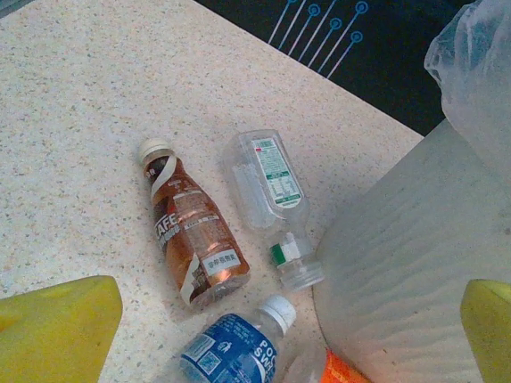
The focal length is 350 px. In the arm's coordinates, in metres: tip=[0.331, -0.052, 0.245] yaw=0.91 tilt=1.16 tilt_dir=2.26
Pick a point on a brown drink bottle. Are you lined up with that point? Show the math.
Brown drink bottle: pixel (192, 232)
Going straight down, the gripper lands at: (152, 375)
Gap right in the image ≈ 0.001 m
Gap up in the image ≈ 0.095 m
Image right, in the arm's axes = (cos(yaw), sin(yaw)) = (cos(0.91), sin(0.91)) = (0.614, 0.790)
Image up, in the arm's axes = (-sin(yaw), cos(yaw)) = (-0.790, 0.614)
Move = gap right × image right + gap up × image up = 0.001 × (0.614, 0.790) + 0.095 × (-0.790, 0.614) = (-0.074, 0.059) m
Target = tip + move = (0.331, -0.052) + (-0.074, 0.059) = (0.257, 0.007) m
Distance to move = √((-0.074)² + 0.059²) = 0.095 m
Lined up (within 0.02 m)? 0.095 ≥ 0.02, so no
